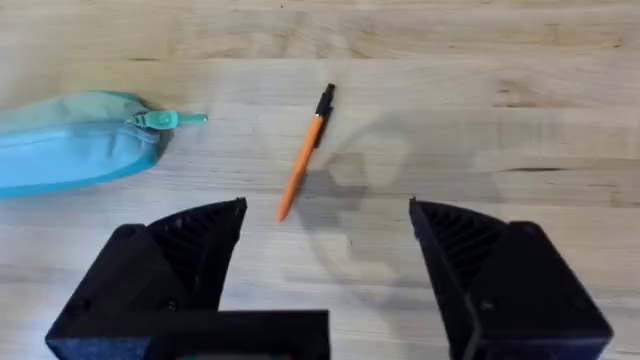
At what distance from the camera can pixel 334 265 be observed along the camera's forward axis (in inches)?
14.70

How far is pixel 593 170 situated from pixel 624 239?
0.071 metres

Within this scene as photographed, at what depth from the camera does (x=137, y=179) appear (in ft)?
1.280

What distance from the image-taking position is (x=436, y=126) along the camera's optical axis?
1.159 feet

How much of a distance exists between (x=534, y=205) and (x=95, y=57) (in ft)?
1.540

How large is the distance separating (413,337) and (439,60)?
0.275 meters

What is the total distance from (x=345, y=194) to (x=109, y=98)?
237mm

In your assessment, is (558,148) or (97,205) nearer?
(558,148)

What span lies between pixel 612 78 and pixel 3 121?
0.535 meters

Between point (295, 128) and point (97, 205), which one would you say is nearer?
point (295, 128)

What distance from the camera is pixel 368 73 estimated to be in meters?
0.357

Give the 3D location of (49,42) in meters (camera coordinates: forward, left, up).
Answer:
(0.391, 0.294, 0.142)

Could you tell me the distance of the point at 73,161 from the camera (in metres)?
0.335

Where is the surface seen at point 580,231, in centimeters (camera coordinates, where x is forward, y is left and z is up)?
(34.5, -24.2, -5.4)

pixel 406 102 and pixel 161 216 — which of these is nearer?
pixel 406 102

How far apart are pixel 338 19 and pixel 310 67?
0.053 metres

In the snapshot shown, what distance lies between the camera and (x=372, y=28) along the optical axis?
1.161 ft

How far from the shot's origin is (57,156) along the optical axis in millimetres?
326

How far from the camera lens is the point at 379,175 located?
0.362 metres

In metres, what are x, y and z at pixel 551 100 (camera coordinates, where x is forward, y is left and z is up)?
(0.340, -0.212, 0.069)

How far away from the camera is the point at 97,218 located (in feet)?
1.306
